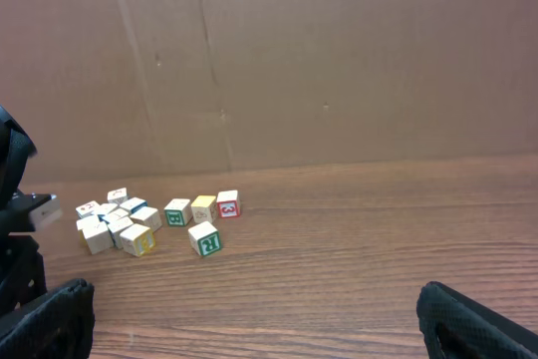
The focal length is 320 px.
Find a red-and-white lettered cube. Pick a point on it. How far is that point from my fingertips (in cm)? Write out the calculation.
Where the fingertips would meet: at (263, 297), depth ≈ 9.5 cm
Red-and-white lettered cube: at (228, 199), depth ≈ 48.3 cm
Forward = object depth − fingertip depth = 48.3 − 9.5 = 38.8 cm
Right of the fingertips ≈ -5.3 cm
Down from the fingertips ≈ -0.2 cm
Total distance = √(forward² + right² + down²) = √(38.8² + (-5.3)² + (-0.2)²) = 39.2 cm
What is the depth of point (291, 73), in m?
0.560
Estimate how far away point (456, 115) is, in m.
0.553
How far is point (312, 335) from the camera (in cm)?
29.1
